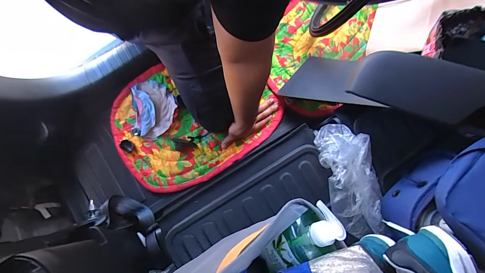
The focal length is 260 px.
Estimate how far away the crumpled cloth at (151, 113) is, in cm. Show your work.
Edge pixels: (153, 80), (153, 140)
Physical span ≈ 16.9 cm
Span in the image = 140 - 80 = 60 px
Depth = focal length * physical span / span in the image = 260 * 16.9 / 60 = 73.2 cm
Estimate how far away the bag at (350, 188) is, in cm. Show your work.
Edge pixels: (336, 123), (360, 238)
Physical span ≈ 24.0 cm
Span in the image = sqrt((360 - 336)^2 + (238 - 123)^2) = 117 px
Depth = focal length * physical span / span in the image = 260 * 24.0 / 117 = 53.3 cm
